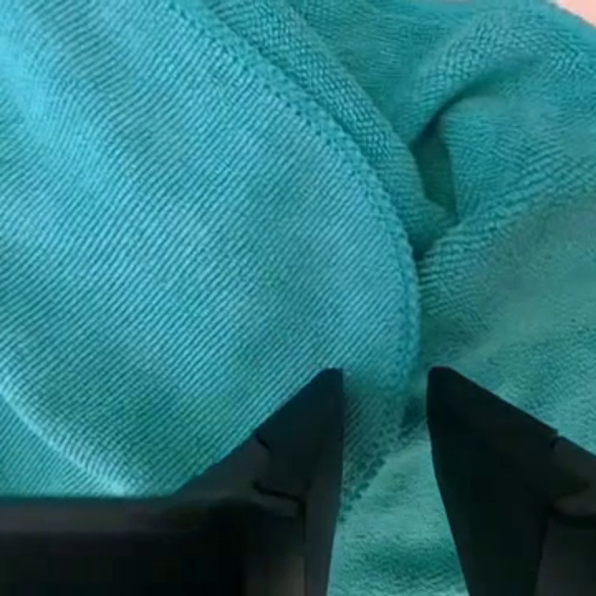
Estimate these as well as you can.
Question: How far does the towel @ (x=386, y=315) sit to either side of the jaws (millimeters)?
Answer: left: 2 millimeters

